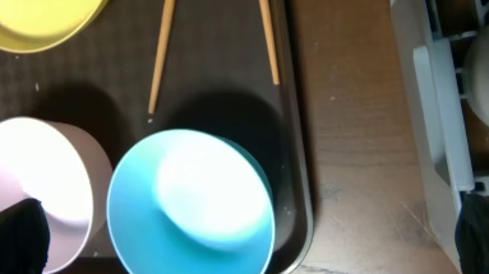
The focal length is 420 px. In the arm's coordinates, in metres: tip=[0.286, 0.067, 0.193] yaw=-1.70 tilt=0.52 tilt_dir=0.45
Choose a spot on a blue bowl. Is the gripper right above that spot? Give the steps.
Blue bowl: at (192, 231)
Going straight down, the gripper lands at: (332, 133)
Gap right in the image ≈ -0.105 m
Gap up in the image ≈ -0.079 m
Image right, in the arm's axes = (cos(yaw), sin(yaw)) = (cos(-1.70), sin(-1.70)) = (-0.129, -0.992)
Image up, in the arm's axes = (-sin(yaw), cos(yaw)) = (0.992, -0.129)
Move = gap right * image right + gap up * image up = -0.105 * (-0.129, -0.992) + (-0.079) * (0.992, -0.129) = (-0.065, 0.114) m
Goal = tip + move = (0.286, 0.067) + (-0.065, 0.114) = (0.221, 0.181) m
Distance to move = sqrt((-0.065)^2 + 0.114^2) = 0.131 m
Lined up (within 0.02 m)? 0.131 >= 0.02, so no
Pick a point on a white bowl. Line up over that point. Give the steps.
White bowl: at (38, 159)
Going straight down, the gripper lands at: (332, 133)
Gap right in the image ≈ -0.241 m
Gap up in the image ≈ -0.031 m
Image right, in the arm's axes = (cos(yaw), sin(yaw)) = (cos(-1.70), sin(-1.70)) = (-0.129, -0.992)
Image up, in the arm's axes = (-sin(yaw), cos(yaw)) = (0.992, -0.129)
Move = gap right * image right + gap up * image up = -0.241 * (-0.129, -0.992) + (-0.031) * (0.992, -0.129) = (0.000, 0.243) m
Goal = tip + move = (0.286, 0.067) + (0.000, 0.243) = (0.286, 0.310) m
Distance to move = sqrt(0.000^2 + 0.243^2) = 0.243 m
Lined up to begin with (within 0.02 m)? 0.243 >= 0.02, so no
